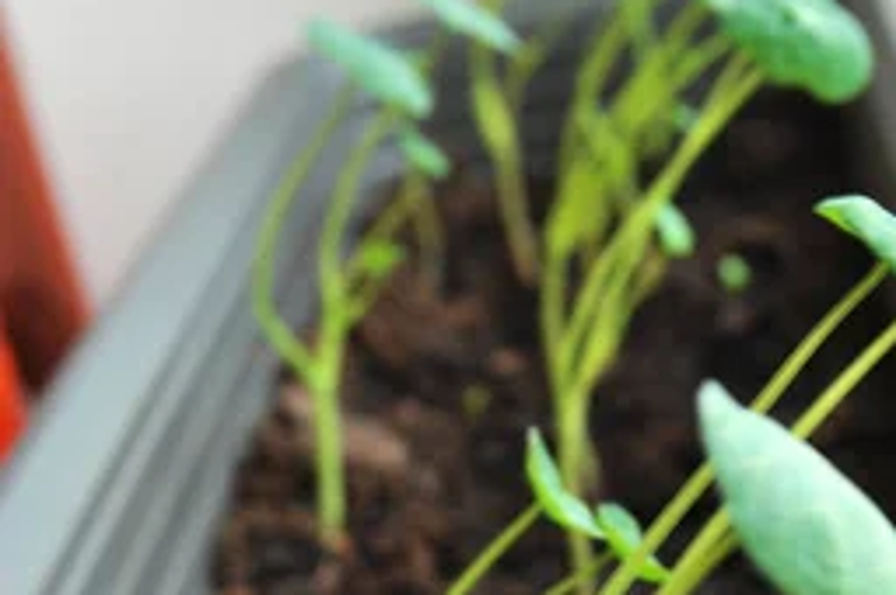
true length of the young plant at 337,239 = 80 millimetres
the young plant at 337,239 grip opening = 27 millimetres
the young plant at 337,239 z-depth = 597 millimetres
